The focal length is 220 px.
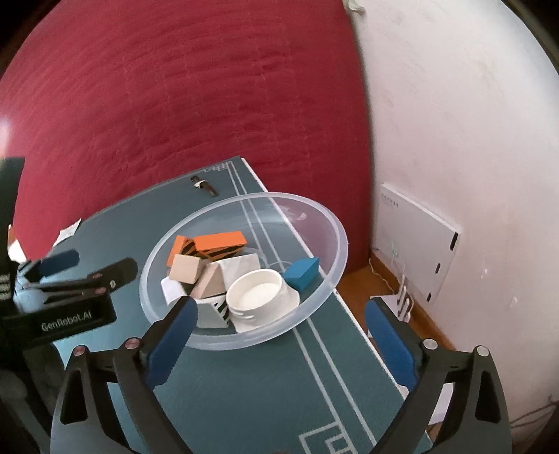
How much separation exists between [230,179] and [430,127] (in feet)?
1.953

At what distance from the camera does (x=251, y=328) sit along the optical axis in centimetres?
16.2

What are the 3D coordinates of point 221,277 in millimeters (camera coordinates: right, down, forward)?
(-53, 37, 191)

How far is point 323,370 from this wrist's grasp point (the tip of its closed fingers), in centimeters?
7.2

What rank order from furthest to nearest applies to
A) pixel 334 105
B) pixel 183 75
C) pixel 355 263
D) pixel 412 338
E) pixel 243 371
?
pixel 355 263 > pixel 334 105 > pixel 183 75 > pixel 243 371 > pixel 412 338

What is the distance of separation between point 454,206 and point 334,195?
465mm

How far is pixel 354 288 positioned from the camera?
1026 millimetres

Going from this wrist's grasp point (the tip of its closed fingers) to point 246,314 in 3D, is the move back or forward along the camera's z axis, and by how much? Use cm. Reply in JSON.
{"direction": "forward", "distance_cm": 2.9}

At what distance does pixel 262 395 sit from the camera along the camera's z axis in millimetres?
130

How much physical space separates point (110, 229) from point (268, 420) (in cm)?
54.0

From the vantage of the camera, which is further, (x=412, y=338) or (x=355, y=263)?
(x=355, y=263)

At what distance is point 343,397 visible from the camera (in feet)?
0.386

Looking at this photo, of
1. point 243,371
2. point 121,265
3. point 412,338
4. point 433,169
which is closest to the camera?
point 412,338

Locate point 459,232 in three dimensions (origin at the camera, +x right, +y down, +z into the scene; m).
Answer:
(0.541, -0.018, 0.484)

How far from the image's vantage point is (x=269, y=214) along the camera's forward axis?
1.010 ft

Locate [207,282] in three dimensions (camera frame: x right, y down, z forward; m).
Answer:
(-0.063, 0.040, 0.181)

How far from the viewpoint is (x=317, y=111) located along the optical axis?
25.05 inches

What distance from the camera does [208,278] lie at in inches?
7.30

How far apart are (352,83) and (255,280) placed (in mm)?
785

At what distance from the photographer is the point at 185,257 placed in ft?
0.649

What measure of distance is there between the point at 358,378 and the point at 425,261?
716 millimetres

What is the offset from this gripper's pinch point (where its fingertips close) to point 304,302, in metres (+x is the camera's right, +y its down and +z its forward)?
(0.017, 0.010, 0.021)

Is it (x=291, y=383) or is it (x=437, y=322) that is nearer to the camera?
(x=291, y=383)

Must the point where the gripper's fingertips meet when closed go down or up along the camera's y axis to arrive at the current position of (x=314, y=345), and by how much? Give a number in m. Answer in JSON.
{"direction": "down", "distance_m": 0.050}

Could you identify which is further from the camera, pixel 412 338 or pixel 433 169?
pixel 433 169

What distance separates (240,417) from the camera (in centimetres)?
11.6

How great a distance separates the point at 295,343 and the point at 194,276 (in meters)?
0.109
